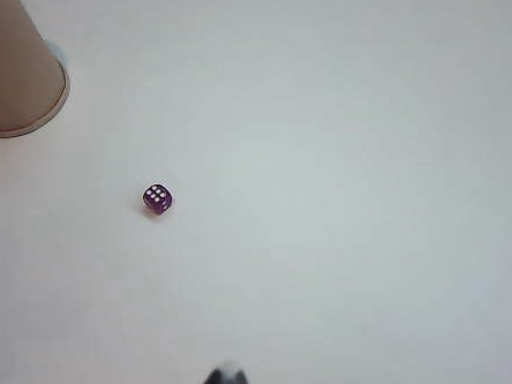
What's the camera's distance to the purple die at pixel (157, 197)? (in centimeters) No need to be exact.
29 centimeters
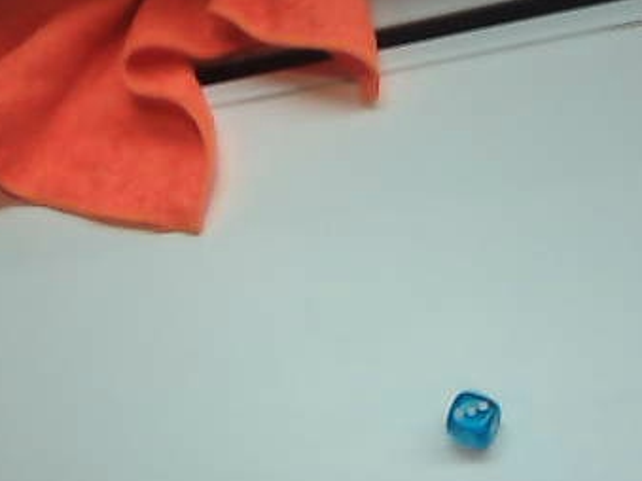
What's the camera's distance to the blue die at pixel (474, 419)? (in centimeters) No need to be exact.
23 centimeters
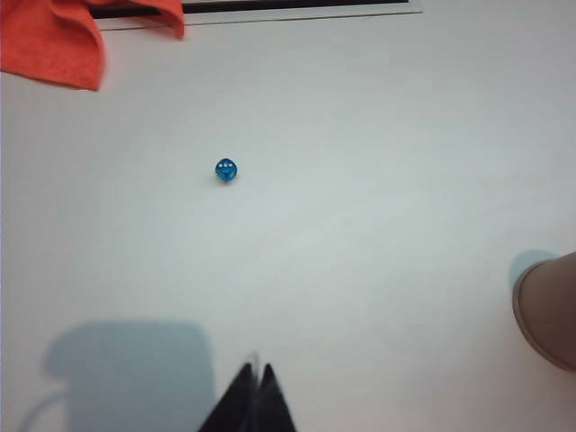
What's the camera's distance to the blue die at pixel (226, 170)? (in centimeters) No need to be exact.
28 centimeters
